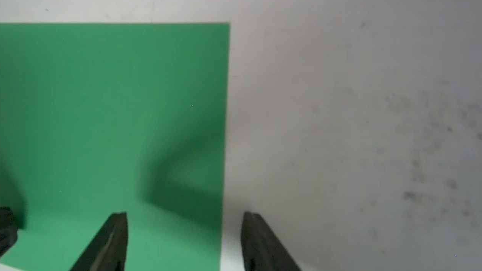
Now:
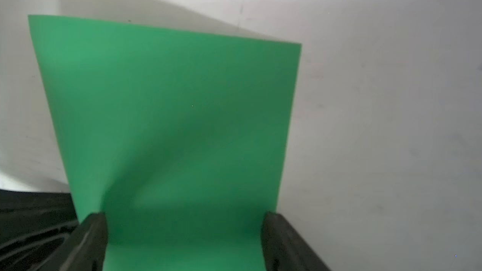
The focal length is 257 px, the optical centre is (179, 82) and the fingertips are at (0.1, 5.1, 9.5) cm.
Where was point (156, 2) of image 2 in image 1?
out of view
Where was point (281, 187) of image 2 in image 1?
[226, 168]
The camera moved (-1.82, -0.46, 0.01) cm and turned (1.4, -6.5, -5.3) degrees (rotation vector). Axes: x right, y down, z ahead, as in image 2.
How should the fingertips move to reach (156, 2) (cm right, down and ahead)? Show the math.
In image 1: out of view, so can't triangulate
Estimated depth ≈ 10.6 cm
Right of the camera ≈ -1.0 cm
Down from the camera ≈ -3.1 cm
Offset = (right, down, depth) − fingertips = (-1.0, -3.1, 10.6) − (0.1, 5.1, 9.5) = (-1.1, -8.2, 1.1) cm
Would closing now pinch that exact spot? no
